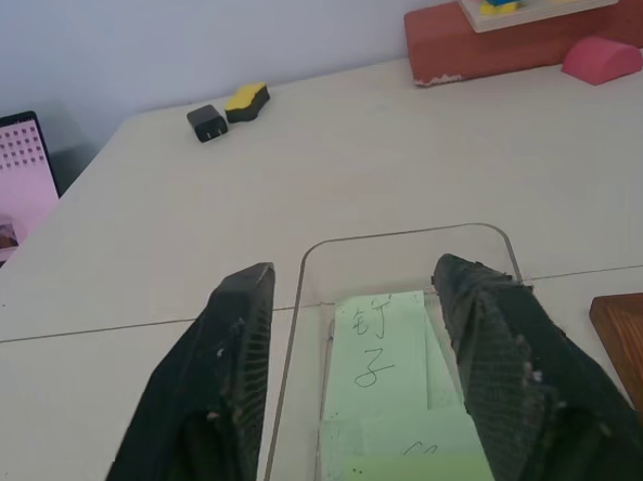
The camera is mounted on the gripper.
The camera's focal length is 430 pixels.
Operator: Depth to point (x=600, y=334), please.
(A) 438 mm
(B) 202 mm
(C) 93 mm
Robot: B
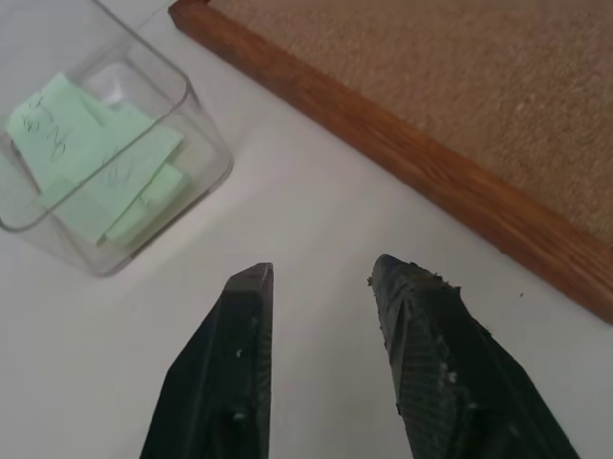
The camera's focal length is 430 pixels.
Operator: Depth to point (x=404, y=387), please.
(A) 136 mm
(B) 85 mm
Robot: B
